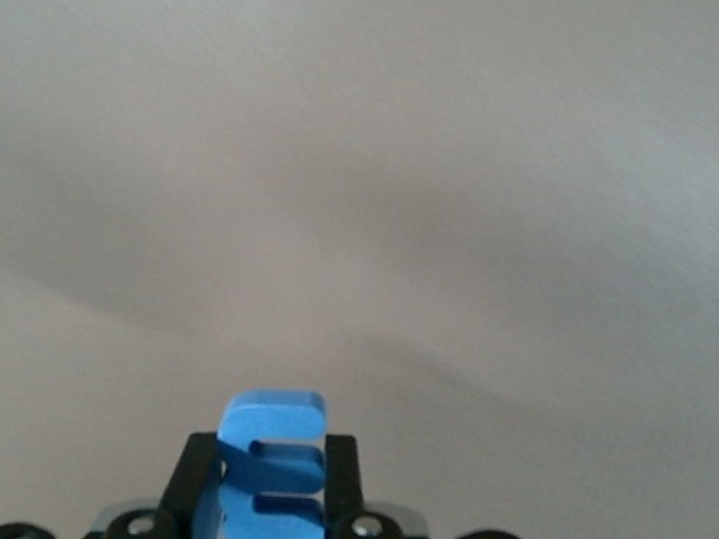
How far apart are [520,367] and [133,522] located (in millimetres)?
172

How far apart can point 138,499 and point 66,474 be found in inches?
1.19

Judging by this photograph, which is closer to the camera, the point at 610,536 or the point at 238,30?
the point at 238,30

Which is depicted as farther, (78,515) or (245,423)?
(78,515)

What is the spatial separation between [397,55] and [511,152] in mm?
51

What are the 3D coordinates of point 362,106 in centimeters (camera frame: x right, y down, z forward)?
(0.1, -5.5, 23.0)

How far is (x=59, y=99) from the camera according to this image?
0.737ft

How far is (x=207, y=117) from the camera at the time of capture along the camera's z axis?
0.749 ft

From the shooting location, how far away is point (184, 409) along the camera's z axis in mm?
259

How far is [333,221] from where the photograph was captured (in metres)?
0.24

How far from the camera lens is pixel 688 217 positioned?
245 mm

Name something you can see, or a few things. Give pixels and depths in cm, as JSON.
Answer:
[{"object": "blue letter", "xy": [274, 423], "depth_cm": 14.5}]

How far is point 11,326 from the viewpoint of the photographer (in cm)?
24.7

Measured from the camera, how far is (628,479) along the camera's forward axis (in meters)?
0.27

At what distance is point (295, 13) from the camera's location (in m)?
0.22

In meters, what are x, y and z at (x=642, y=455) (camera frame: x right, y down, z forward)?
(0.107, 0.071, 0.271)

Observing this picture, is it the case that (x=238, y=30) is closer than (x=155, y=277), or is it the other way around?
(x=238, y=30)

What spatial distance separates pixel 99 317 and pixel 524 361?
0.517ft
